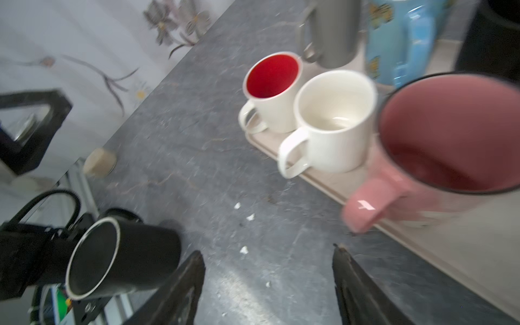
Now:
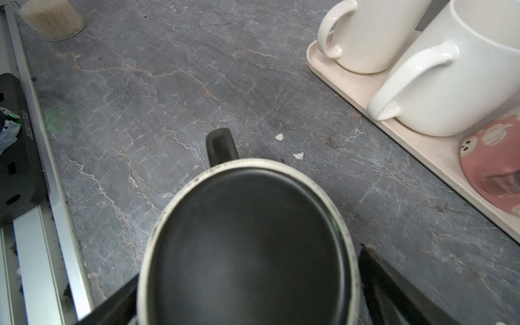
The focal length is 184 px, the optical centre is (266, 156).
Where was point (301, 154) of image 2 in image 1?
[252, 216]
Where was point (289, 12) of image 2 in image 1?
[235, 93]
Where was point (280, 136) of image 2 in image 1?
[238, 204]
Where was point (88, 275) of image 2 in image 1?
out of view
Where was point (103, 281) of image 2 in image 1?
out of view
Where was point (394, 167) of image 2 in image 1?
[317, 207]
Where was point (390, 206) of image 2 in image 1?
[315, 241]
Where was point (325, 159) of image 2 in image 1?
[268, 215]
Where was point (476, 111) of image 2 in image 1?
[348, 157]
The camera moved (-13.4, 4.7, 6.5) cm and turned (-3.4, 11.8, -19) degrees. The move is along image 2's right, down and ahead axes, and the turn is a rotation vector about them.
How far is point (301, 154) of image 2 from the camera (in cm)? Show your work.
In image 1: (252, 216)
Lens distortion: small
Without the rotation = (252, 216) rotated by (3.4, -11.8, 19) degrees = (196, 192)
Disparity in x = 196 − 301 = -105 px
Pixels from centre = 196 − 266 = -70 px
Depth = (focal length × move right − pixels from centre × move ahead) ÷ disparity = (184 × (-13.4) − (-70) × 6.5) ÷ (-105) = (-2465.6 − (-455)) ÷ (-105) = -2010.6 ÷ (-105) = 19.1 cm
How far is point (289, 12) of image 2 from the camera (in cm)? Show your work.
In image 1: (235, 93)
Lens distortion: small, but non-square pixels can throw off triangulation
Estimated depth ≈ 30.8 cm
